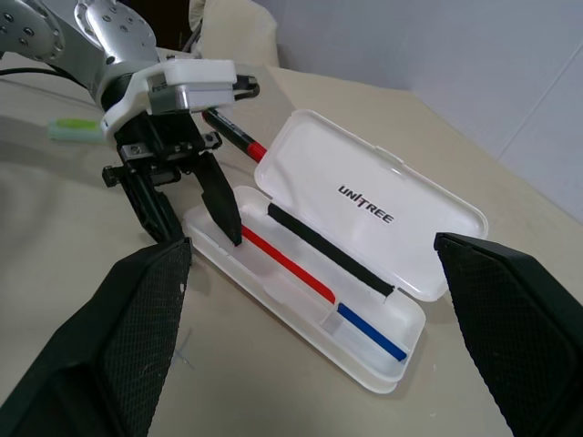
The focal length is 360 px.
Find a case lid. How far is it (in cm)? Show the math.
Location: (351, 190)
Endpoints: (340, 248), (398, 160)
Size in the image = sqrt((398 - 340)^2 + (248 - 160)^2) = 105 px
Physical size ≈ 8.2 cm
Depth = focal length * physical size / size in the image = 360 * 8.2 / 105 = 28.1 cm
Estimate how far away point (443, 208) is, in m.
0.257
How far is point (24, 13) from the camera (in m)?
0.221
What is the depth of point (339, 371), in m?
0.217
